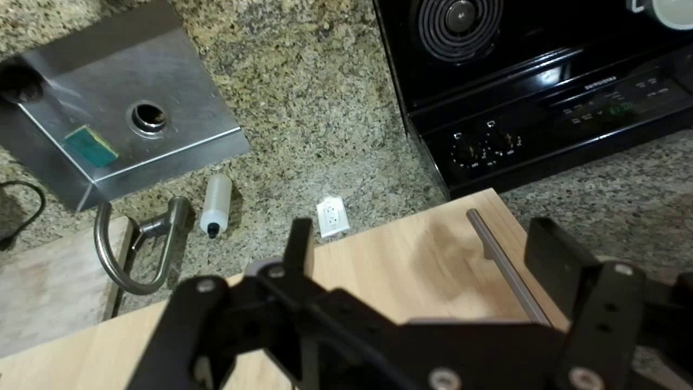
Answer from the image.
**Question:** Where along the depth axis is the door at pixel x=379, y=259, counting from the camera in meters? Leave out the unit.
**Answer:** 0.419

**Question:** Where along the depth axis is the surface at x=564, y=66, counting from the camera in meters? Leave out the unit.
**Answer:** 0.932

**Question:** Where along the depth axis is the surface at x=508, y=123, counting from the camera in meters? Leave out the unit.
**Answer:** 0.836

